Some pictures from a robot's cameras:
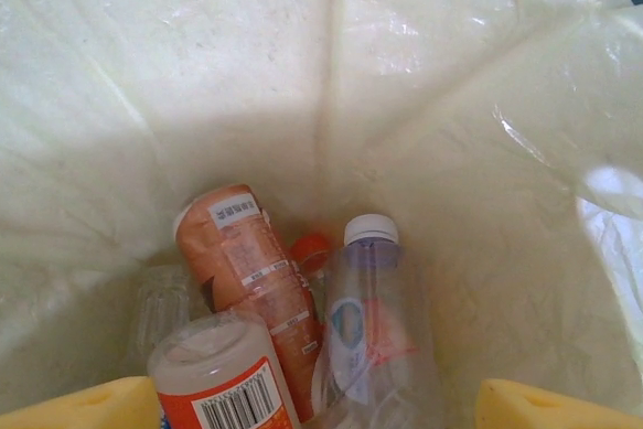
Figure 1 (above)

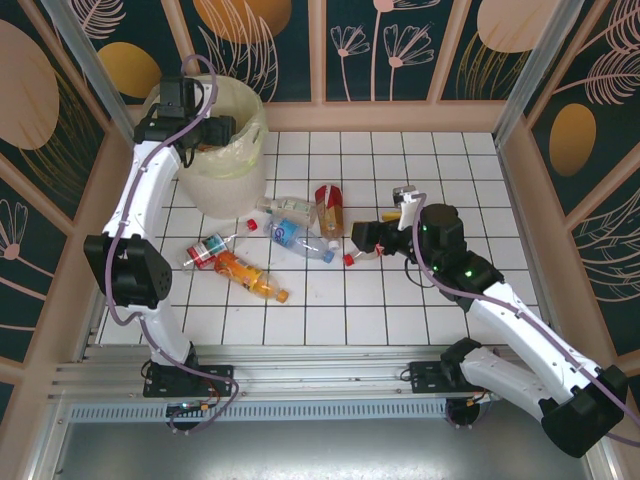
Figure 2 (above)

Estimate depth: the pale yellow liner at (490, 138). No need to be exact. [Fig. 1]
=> 0.15 metres
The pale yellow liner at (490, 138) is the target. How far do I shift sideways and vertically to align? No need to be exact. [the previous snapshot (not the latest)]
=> right by 0.06 metres, up by 0.04 metres
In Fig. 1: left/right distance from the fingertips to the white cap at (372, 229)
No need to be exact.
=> right by 0.03 metres
